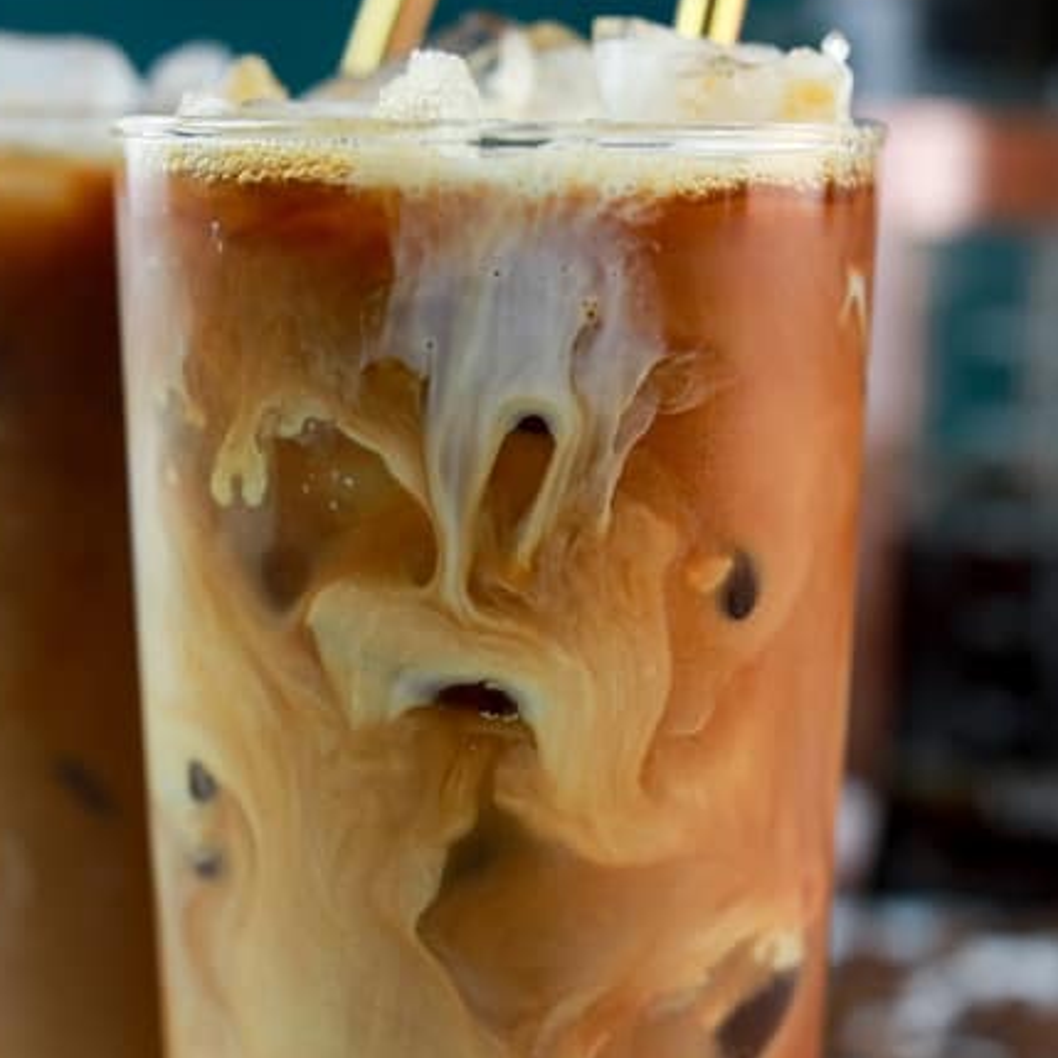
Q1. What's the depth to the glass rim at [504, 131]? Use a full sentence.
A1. The glass rim at [504, 131] has a depth from the camera of 32.4 centimeters.

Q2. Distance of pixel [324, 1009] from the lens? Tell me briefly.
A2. From the lens, pixel [324, 1009] is about 34.7 centimeters away.

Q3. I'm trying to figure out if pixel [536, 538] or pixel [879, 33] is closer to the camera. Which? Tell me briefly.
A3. Depth-wise, of pixel [536, 538] and pixel [879, 33], the nearer is pixel [536, 538].

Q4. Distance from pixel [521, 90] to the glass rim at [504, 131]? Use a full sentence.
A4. distance from the glass rim at [504, 131] to pixel [521, 90] is roughly 3.3 centimeters

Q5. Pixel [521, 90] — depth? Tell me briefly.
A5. The picture puts pixel [521, 90] at a depth of 35.5 centimeters.

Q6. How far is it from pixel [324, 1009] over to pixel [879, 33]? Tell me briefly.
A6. The straight-line distance between pixel [324, 1009] and pixel [879, 33] is 29.4 centimeters.

